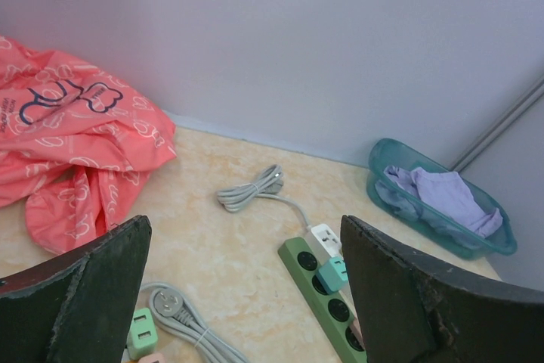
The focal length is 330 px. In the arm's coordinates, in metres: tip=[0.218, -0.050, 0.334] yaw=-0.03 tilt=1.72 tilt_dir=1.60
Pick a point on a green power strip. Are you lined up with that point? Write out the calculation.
Green power strip: at (334, 315)
Going straight down, the gripper lands: below the image
Gap right in the image: about 0.244 m
Gap up in the image: about 0.137 m
Image right, in the arm's axes = (cos(yaw), sin(yaw)) = (cos(-0.03), sin(-0.03)) = (1.000, -0.030)
Image up, in the arm's axes = (-sin(yaw), cos(yaw)) = (0.030, 1.000)
Move = gap right * image right + gap up * image up = 0.244 * (1.000, -0.030) + 0.137 * (0.030, 1.000) = (0.248, 0.130) m
Target = tip + move = (0.218, -0.050) + (0.248, 0.130) = (0.466, 0.080) m
Length of the move = sqrt(0.248^2 + 0.130^2) = 0.280 m
Lined up (within 0.02 m)? 0.280 >= 0.02, so no
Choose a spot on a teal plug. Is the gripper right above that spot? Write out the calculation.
Teal plug: at (332, 272)
Going straight down, the gripper lands: below the image
Gap right in the image: about 0.229 m
Gap up in the image: about 0.184 m
Image right, in the arm's axes = (cos(yaw), sin(yaw)) = (cos(-0.03), sin(-0.03)) = (1.000, -0.030)
Image up, in the arm's axes = (-sin(yaw), cos(yaw)) = (0.030, 1.000)
Move = gap right * image right + gap up * image up = 0.229 * (1.000, -0.030) + 0.184 * (0.030, 1.000) = (0.235, 0.177) m
Target = tip + move = (0.218, -0.050) + (0.235, 0.177) = (0.453, 0.127) m
Length of the move = sqrt(0.235^2 + 0.177^2) = 0.294 m
Lined up (within 0.02 m)? 0.294 >= 0.02, so no
